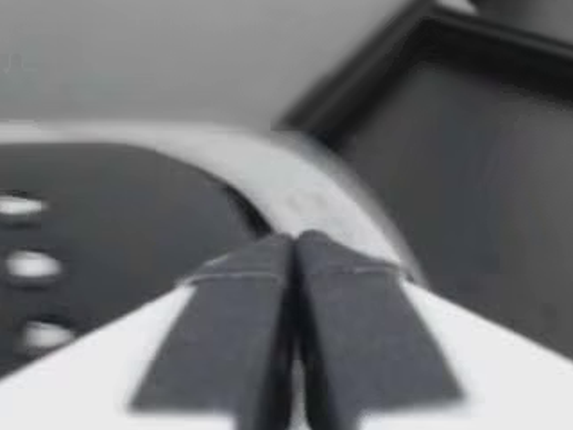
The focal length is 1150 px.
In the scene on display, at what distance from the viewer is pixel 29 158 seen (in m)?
0.203

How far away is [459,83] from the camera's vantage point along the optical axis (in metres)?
0.726

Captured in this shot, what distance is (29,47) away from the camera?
474 mm

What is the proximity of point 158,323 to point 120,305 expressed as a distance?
0.087 metres

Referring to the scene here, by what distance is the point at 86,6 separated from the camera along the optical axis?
497 millimetres

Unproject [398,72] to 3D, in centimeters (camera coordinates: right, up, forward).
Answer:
(7.2, 9.2, 73.9)

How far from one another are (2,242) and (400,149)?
0.511m

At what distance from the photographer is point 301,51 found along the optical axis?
67.6 centimetres

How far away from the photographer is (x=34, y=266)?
17.9 centimetres

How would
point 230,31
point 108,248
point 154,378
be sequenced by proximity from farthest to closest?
point 230,31 → point 108,248 → point 154,378

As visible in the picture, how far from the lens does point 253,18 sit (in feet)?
2.020

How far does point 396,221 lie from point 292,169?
41.6 centimetres

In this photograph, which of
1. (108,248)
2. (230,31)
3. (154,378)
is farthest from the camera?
(230,31)

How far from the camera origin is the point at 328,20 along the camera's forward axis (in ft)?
2.263

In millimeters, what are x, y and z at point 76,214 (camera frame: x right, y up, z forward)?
(-35, 0, 191)

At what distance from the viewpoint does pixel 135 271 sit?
0.180 metres

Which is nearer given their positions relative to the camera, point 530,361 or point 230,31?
point 530,361

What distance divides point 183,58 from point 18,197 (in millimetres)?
388

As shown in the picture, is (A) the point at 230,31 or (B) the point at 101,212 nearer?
(B) the point at 101,212

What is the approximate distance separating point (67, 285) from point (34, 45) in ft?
1.050

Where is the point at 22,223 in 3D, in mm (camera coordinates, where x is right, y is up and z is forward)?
(-43, -1, 187)

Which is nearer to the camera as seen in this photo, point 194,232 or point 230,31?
point 194,232

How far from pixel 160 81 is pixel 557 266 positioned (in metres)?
0.228
